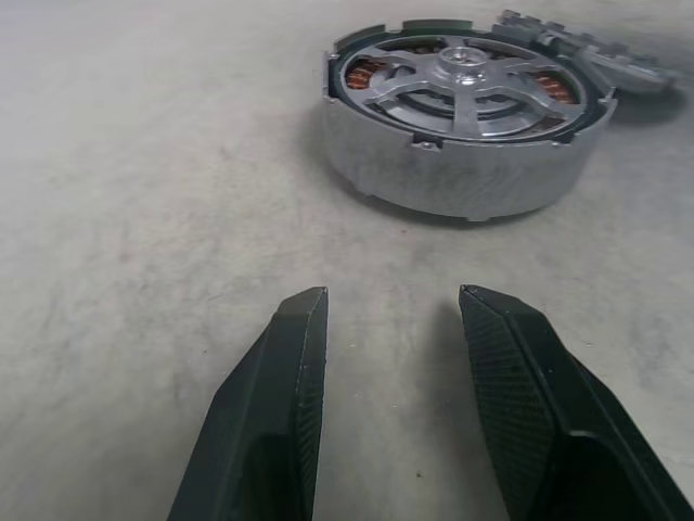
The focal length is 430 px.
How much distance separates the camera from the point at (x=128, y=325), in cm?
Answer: Estimated at 10.2 cm.
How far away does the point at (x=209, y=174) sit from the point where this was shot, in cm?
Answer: I'd estimate 14.0 cm.
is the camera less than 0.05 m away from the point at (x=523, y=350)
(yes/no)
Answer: No.
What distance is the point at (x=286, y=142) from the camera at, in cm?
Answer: That's 15.1 cm.
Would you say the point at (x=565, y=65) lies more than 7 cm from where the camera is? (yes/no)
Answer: Yes.
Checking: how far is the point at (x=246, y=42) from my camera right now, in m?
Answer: It's roughly 0.205 m from the lens.
